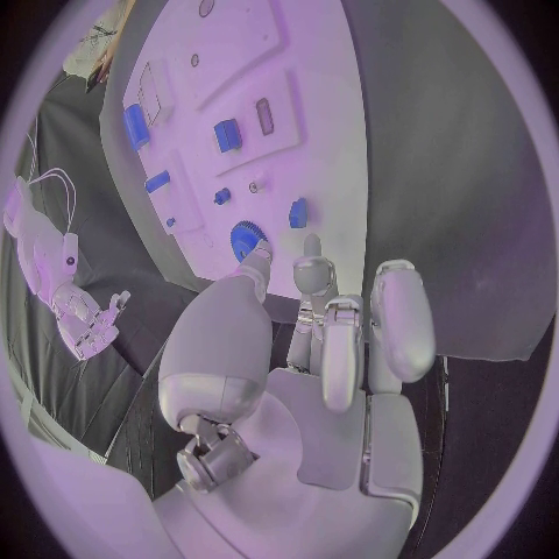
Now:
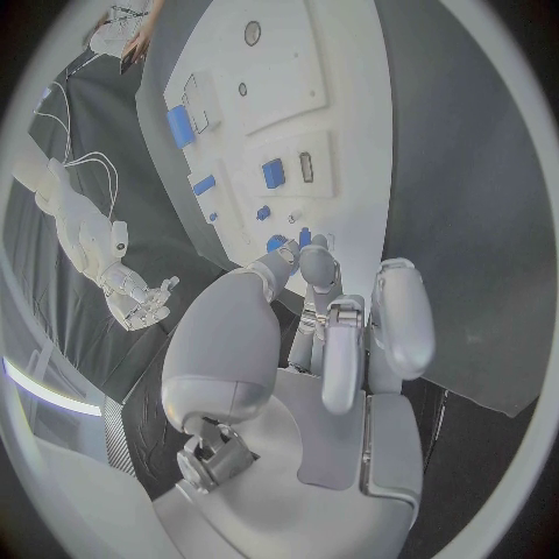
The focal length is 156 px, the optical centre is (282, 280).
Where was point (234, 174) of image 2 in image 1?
[189, 161]
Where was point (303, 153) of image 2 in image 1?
[259, 101]
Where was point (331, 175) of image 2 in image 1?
[293, 115]
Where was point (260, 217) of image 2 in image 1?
[218, 200]
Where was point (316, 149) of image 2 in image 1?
[273, 93]
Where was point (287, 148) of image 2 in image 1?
[241, 103]
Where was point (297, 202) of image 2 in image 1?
[258, 167]
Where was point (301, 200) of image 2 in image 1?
[262, 164]
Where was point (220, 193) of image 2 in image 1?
[176, 191]
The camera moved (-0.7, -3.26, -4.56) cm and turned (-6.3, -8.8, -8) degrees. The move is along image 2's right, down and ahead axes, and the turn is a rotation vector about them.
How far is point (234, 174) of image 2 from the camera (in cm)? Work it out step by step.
Match in image 1: (189, 161)
Lens distortion: too large to triangulate
Depth by eye ≈ 21.8 cm
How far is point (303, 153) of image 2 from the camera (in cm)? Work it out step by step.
Match in image 1: (259, 101)
Lens distortion: too large to triangulate
Depth by eye ≈ 13.0 cm
